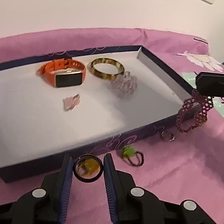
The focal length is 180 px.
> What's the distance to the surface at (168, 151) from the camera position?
About 21 centimetres
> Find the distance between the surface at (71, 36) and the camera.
About 33 centimetres
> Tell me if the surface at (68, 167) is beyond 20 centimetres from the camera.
No
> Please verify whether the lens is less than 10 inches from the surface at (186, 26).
No
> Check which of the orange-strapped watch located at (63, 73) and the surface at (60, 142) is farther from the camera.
The orange-strapped watch located at (63, 73)
